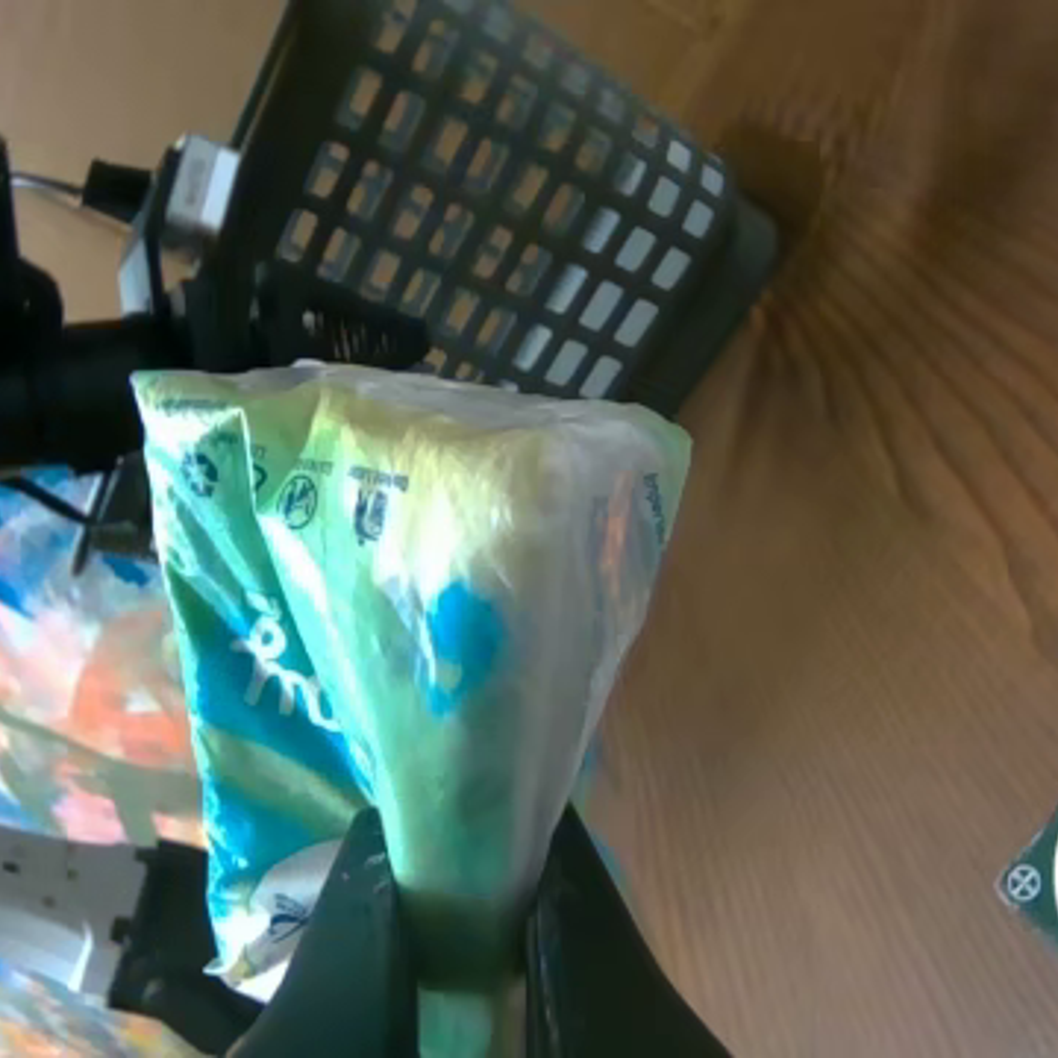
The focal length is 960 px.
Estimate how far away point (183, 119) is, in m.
0.840
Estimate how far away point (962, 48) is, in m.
0.428
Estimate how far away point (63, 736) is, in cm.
124.1
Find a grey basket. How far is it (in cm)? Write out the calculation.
Pixel: (492, 192)
Edge pixels: (272, 57), (718, 347)
Size in pixels = sqrt((718 - 272)^2 + (347 - 57)^2) = 532 px
Physical size ≈ 26.8 cm
Depth = focal length * physical size / size in pixels = 960 * 26.8 / 532 = 48.4 cm
